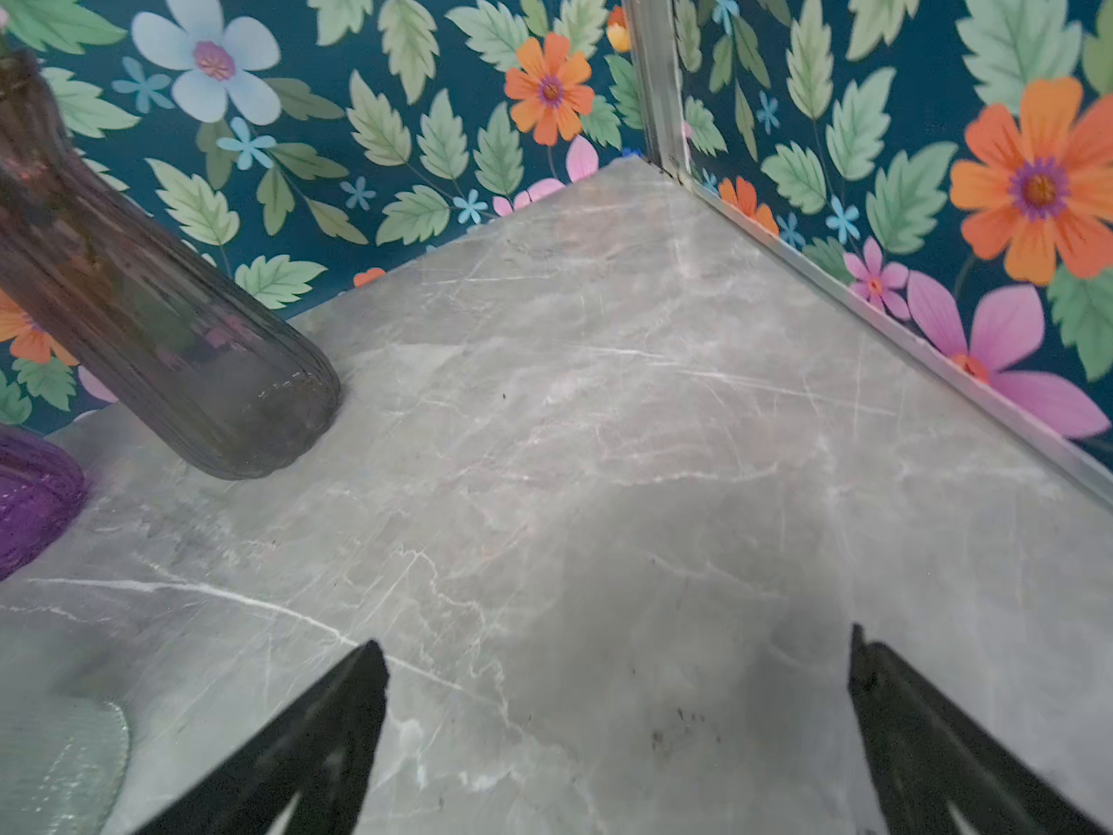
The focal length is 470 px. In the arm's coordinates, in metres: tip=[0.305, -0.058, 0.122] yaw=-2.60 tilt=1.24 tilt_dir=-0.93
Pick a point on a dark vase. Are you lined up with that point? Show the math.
Dark vase: pixel (206, 365)
Spot straight below the gripper: (693, 764)
Offset right in the picture ≈ -0.251 m
Offset up in the picture ≈ 0.176 m
Picture right, in the arm's axes = (cos(yaw), sin(yaw)) = (cos(-2.60), sin(-2.60)) = (-0.857, -0.516)
Picture up, in the arm's axes = (-sin(yaw), cos(yaw)) = (0.516, -0.857)
Move = offset right * picture right + offset up * picture up = -0.251 * (-0.857, -0.516) + 0.176 * (0.516, -0.857) = (0.306, -0.021) m
New position = tip + move = (0.305, -0.058) + (0.306, -0.021) = (0.611, -0.079) m
Distance to move = sqrt(0.306^2 + (-0.021)^2) = 0.307 m
Lined up (within 0.02 m)? 0.307 >= 0.02, so no
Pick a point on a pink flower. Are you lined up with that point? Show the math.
Pink flower: pixel (879, 282)
Spot straight below the gripper: (693, 764)
Offset right in the picture ≈ 0.162 m
Offset up in the picture ≈ 0.264 m
Picture right, in the arm's axes = (cos(yaw), sin(yaw)) = (cos(-2.60), sin(-2.60)) = (-0.857, -0.516)
Picture up, in the arm's axes = (-sin(yaw), cos(yaw)) = (0.516, -0.857)
Move = offset right * picture right + offset up * picture up = 0.162 * (-0.857, -0.516) + 0.264 * (0.516, -0.857) = (-0.003, -0.310) m
New position = tip + move = (0.305, -0.058) + (-0.003, -0.310) = (0.302, -0.368) m
Distance to move = sqrt((-0.003)^2 + (-0.310)^2) = 0.310 m
Lined up (within 0.02 m)? 0.310 >= 0.02, so no
